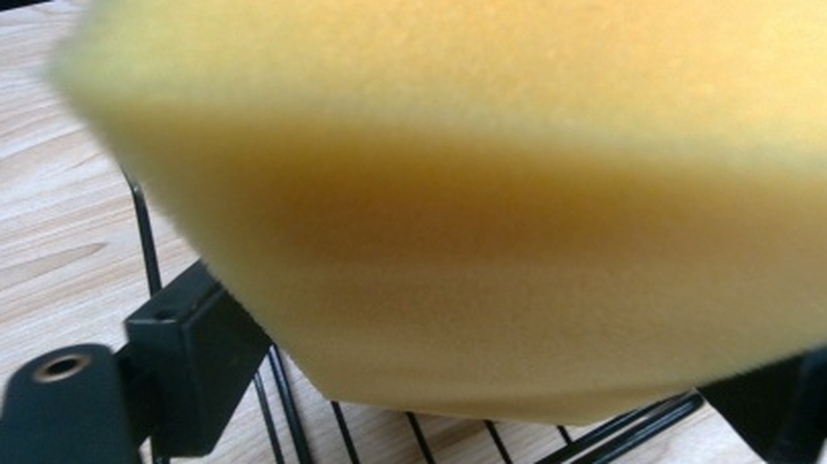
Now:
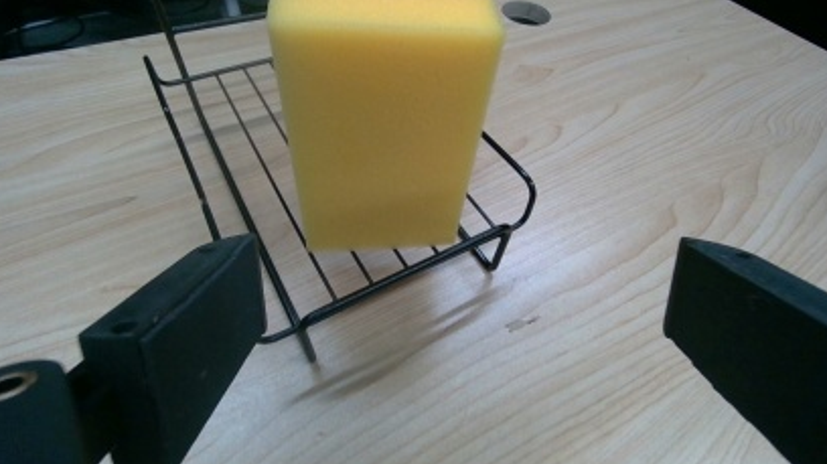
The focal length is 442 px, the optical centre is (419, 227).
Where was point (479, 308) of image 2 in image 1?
out of view
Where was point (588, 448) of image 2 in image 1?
out of view
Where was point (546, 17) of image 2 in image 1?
out of view
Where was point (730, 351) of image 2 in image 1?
on the gripper
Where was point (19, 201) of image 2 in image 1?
out of view
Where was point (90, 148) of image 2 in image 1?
[54, 160]
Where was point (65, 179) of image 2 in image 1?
[16, 210]
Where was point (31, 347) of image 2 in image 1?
out of view
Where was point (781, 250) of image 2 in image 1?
out of view
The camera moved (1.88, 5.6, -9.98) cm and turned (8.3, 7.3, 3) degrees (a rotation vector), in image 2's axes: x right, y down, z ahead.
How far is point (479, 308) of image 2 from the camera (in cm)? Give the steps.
Same point in image 1: out of view, so can't triangulate
Estimated depth ≈ 23.3 cm
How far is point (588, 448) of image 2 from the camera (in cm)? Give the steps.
Same point in image 1: out of view, so can't triangulate
Estimated depth ≈ 19.5 cm
